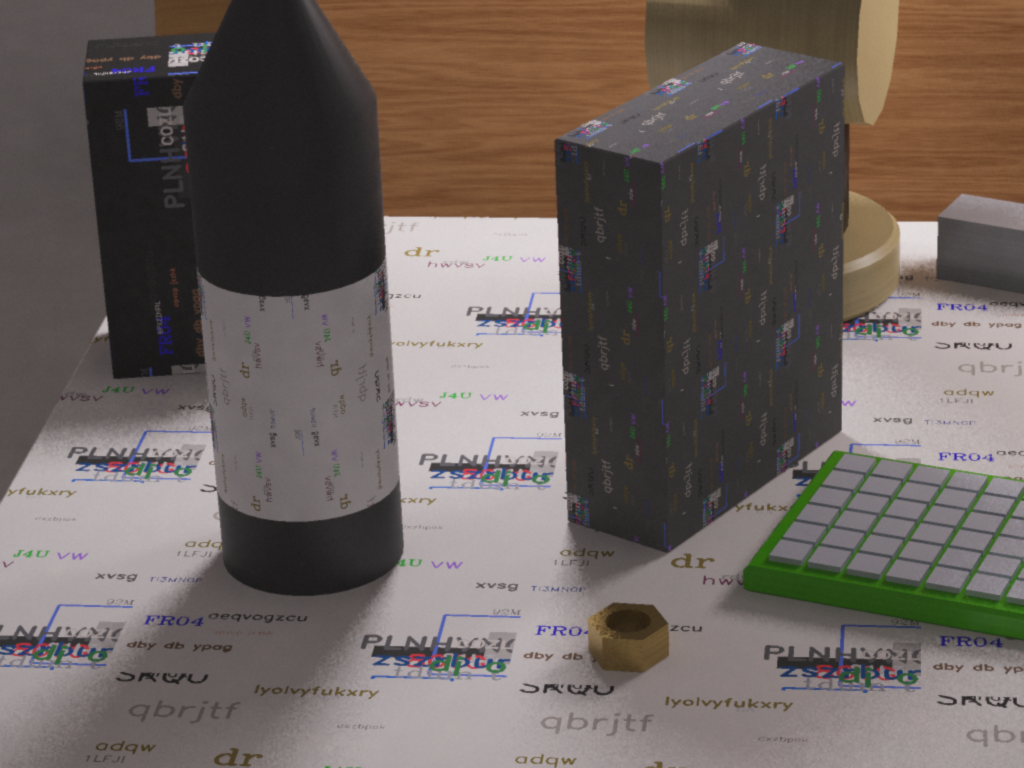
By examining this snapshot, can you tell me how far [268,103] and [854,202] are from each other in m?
0.519

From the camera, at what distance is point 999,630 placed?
1412 millimetres

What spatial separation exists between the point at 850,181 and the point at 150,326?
668mm

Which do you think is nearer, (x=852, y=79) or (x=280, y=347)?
(x=280, y=347)

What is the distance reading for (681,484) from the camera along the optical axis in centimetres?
149.2

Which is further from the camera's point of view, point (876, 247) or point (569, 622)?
point (876, 247)

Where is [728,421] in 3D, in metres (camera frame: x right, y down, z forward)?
(0.105, 0.018, 1.513)

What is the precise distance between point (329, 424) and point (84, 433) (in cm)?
24.7

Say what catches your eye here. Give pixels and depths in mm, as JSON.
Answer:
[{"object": "box", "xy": [701, 291], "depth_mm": 1465}]

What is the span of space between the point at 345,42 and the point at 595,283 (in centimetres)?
76.3

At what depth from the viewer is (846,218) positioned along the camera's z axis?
5.764 ft

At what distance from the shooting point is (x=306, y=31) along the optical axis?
1.381 m

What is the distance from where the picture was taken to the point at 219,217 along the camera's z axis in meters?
1.402

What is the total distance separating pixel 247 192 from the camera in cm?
138.8

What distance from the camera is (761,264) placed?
1.503 m

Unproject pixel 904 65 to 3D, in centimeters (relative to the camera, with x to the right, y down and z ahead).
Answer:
(27.0, -21.9, 214.2)

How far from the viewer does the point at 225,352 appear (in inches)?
56.42
